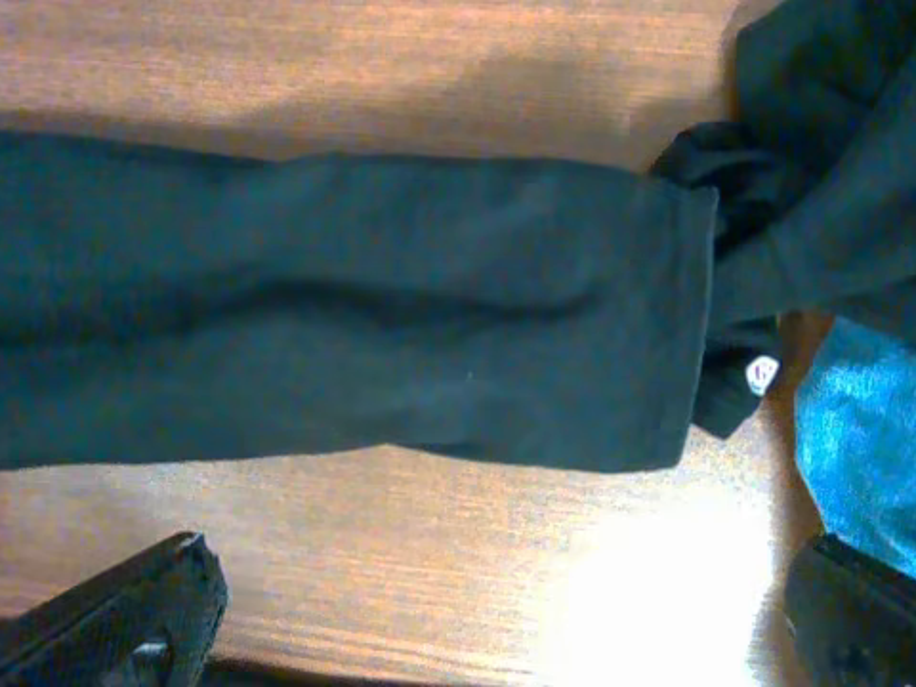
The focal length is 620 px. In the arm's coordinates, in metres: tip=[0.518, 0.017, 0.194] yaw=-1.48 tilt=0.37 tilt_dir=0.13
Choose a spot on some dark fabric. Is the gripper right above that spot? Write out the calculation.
Dark fabric: at (174, 306)
Spot straight below the gripper: (510, 400)
Offset right in the picture ≈ -0.151 m
Offset up in the picture ≈ 0.039 m
Picture right, in the arm's axes = (cos(yaw), sin(yaw)) = (cos(-1.48), sin(-1.48)) = (0.091, -0.996)
Picture up, in the arm's axes = (-sin(yaw), cos(yaw)) = (0.996, 0.091)
Move = offset right * picture right + offset up * picture up = -0.151 * (0.091, -0.996) + 0.039 * (0.996, 0.091) = (0.025, 0.154) m
New position = tip + move = (0.518, 0.017) + (0.025, 0.154) = (0.543, 0.171) m
Distance to move = sqrt(0.025^2 + 0.154^2) = 0.156 m
Lined up (within 0.02 m)? 0.156 >= 0.02, so no
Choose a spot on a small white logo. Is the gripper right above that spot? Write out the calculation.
Small white logo: at (764, 369)
Spot straight below the gripper: (510, 400)
Offset right in the picture ≈ 0.115 m
Offset up in the picture ≈ 0.013 m
Picture right, in the arm's axes = (cos(yaw), sin(yaw)) = (cos(-1.48), sin(-1.48)) = (0.091, -0.996)
Picture up, in the arm's axes = (-sin(yaw), cos(yaw)) = (0.996, 0.091)
Move = offset right * picture right + offset up * picture up = 0.115 * (0.091, -0.996) + 0.013 * (0.996, 0.091) = (0.023, -0.113) m
New position = tip + move = (0.518, 0.017) + (0.023, -0.113) = (0.541, -0.096) m
Distance to move = sqrt(0.023^2 + (-0.113)^2) = 0.115 m
Lined up (within 0.02 m)? 0.115 >= 0.02, so no
